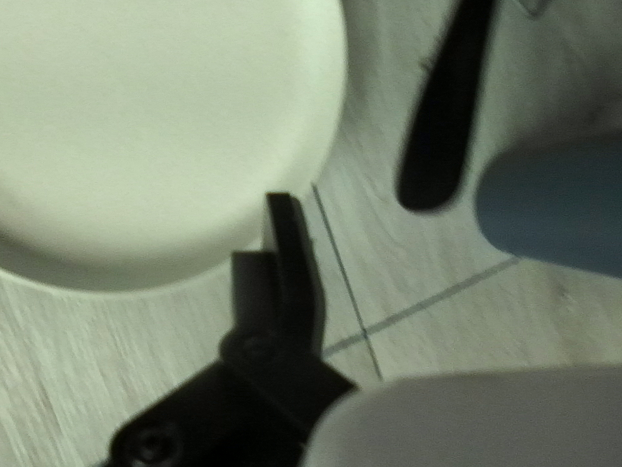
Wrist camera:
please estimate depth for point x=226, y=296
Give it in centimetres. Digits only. 37.8
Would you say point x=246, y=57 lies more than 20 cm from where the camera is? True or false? true
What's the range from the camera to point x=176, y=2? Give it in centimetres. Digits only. 35.7
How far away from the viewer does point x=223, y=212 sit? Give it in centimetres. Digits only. 37.2
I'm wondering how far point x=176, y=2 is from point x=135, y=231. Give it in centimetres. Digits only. 12.5
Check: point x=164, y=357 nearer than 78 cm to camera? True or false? true
